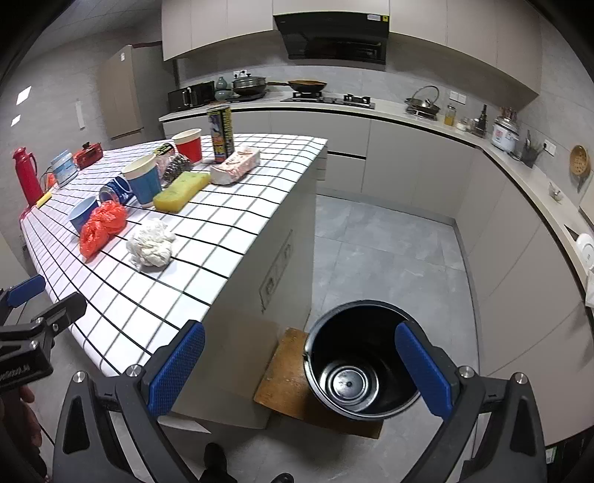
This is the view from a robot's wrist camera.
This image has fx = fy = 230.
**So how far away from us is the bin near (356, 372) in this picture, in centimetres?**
54.6

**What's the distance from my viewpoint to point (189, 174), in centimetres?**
38.4

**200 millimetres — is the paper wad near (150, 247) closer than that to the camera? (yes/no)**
No

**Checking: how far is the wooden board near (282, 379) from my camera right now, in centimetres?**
55.5

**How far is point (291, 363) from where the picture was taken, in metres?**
0.587

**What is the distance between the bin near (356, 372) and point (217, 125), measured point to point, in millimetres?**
688

